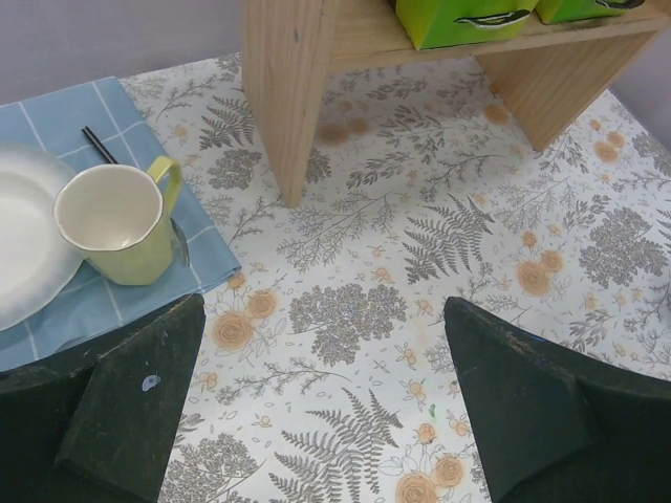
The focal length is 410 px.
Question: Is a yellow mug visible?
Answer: yes

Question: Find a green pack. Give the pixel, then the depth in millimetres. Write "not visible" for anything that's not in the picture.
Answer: (x=472, y=19), 300 mm

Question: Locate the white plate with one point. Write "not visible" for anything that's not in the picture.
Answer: (x=26, y=241)

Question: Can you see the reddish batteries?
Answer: no

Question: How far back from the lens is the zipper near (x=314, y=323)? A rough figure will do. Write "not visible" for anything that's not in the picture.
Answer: not visible

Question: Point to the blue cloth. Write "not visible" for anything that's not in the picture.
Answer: (x=63, y=115)

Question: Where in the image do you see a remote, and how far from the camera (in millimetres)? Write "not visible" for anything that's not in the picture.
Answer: not visible

